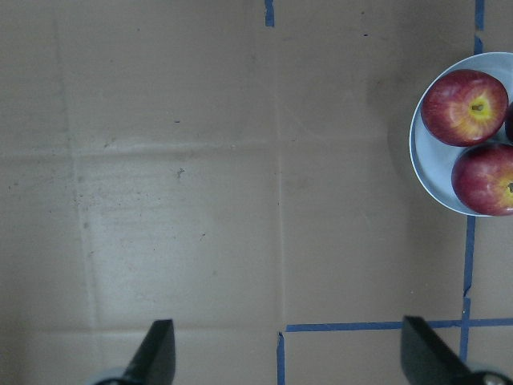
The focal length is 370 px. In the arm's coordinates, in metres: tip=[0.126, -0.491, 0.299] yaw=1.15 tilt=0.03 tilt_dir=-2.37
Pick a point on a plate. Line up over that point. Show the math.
Plate: pixel (434, 158)
Going straight down, the gripper lands at: (276, 217)
Offset right in the image ≈ 0.183 m
Offset up in the image ≈ 0.069 m
Image right, in the arm's axes = (cos(yaw), sin(yaw)) = (cos(1.15), sin(1.15)) = (0.408, 0.913)
Image up, in the arm's axes = (-sin(yaw), cos(yaw)) = (-0.913, 0.408)
Move = offset right · image right + offset up · image up = 0.183 · (0.408, 0.913) + 0.069 · (-0.913, 0.408) = (0.012, 0.195) m
Target = tip + move = (0.126, -0.491) + (0.012, 0.195) = (0.138, -0.296) m
Length of the move = √(0.012² + 0.195²) = 0.195 m
Lined up to begin with (within 0.02 m)? 0.195 ≥ 0.02, so no
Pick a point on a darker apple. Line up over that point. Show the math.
Darker apple: pixel (463, 107)
Going straight down, the gripper lands at: (276, 217)
Offset right in the image ≈ 0.183 m
Offset up in the image ≈ 0.118 m
Image right, in the arm's axes = (cos(yaw), sin(yaw)) = (cos(1.15), sin(1.15)) = (0.408, 0.913)
Image up, in the arm's axes = (-sin(yaw), cos(yaw)) = (-0.913, 0.408)
Move = offset right · image right + offset up · image up = 0.183 · (0.408, 0.913) + 0.118 · (-0.913, 0.408) = (-0.033, 0.215) m
Target = tip + move = (0.126, -0.491) + (-0.033, 0.215) = (0.093, -0.276) m
Length of the move = √((-0.033)² + 0.215²) = 0.218 m
Lined up to begin with (within 0.02 m)? 0.218 ≥ 0.02, so no
